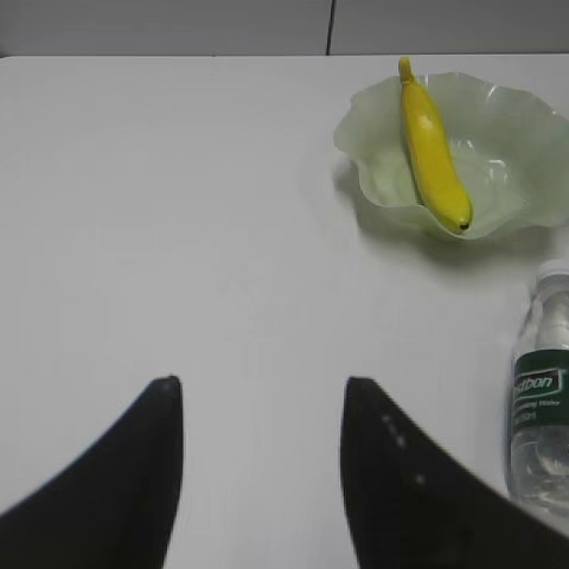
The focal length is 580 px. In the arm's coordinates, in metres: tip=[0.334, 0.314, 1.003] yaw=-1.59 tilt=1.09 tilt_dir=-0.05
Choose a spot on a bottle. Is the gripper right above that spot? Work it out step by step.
Bottle: pixel (568, 465)
Where the gripper would land: below the picture
Offset right in the picture: about 0.176 m
Offset up in the picture: about 0.074 m
Picture right, in the arm's axes = (cos(yaw), sin(yaw)) = (cos(-1.59), sin(-1.59)) = (-0.019, -1.000)
Picture up, in the arm's axes = (-sin(yaw), cos(yaw)) = (1.000, -0.019)
Move = offset right * picture right + offset up * picture up = 0.176 * (-0.019, -1.000) + 0.074 * (1.000, -0.019) = (0.071, -0.177) m
Target = tip + move = (0.334, 0.314) + (0.071, -0.177) = (0.405, 0.137) m
Distance to move = sqrt(0.071^2 + (-0.177)^2) = 0.191 m
Lined up (within 0.02 m)? 0.191 >= 0.02, so no
